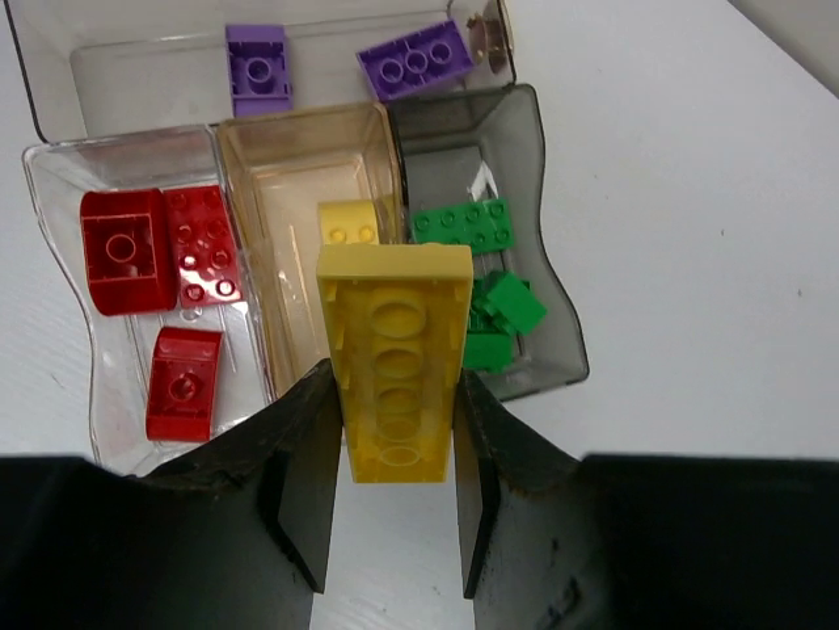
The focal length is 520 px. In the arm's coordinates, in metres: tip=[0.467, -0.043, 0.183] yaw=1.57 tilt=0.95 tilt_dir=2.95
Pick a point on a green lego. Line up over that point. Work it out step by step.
Green lego: at (505, 301)
Going straight down, the gripper lands at: (398, 377)
Offset right in the image ~ 0.079 m
Offset up in the image ~ 0.032 m
Image right, in the arm's axes = (cos(yaw), sin(yaw)) = (cos(1.57), sin(1.57)) = (0.001, 1.000)
Image up, in the arm's axes = (-sin(yaw), cos(yaw)) = (-1.000, 0.001)
Move = offset right * image right + offset up * image up = 0.079 * (0.001, 1.000) + 0.032 * (-1.000, 0.001) = (-0.032, 0.079) m
New position = tip + move = (0.467, -0.043) + (-0.032, 0.079) = (0.435, 0.036) m
Distance to move = sqrt((-0.032)**2 + 0.079**2) = 0.085 m
Lined up before the move (within 0.02 m)? 0.085 >= 0.02, so no
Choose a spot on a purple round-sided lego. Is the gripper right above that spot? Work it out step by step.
Purple round-sided lego: at (260, 75)
Going straight down, the gripper lands at: (398, 377)
Offset right in the image ~ -0.049 m
Offset up in the image ~ 0.157 m
Image right, in the arm's axes = (cos(yaw), sin(yaw)) = (cos(1.57), sin(1.57)) = (0.001, 1.000)
Image up, in the arm's axes = (-sin(yaw), cos(yaw)) = (-1.000, 0.001)
Move = offset right * image right + offset up * image up = -0.049 * (0.001, 1.000) + 0.157 * (-1.000, 0.001) = (-0.157, -0.049) m
New position = tip + move = (0.467, -0.043) + (-0.157, -0.049) = (0.310, -0.092) m
Distance to move = sqrt((-0.157)**2 + (-0.049)**2) = 0.164 m
Lined up (within 0.02 m)? 0.164 >= 0.02, so no
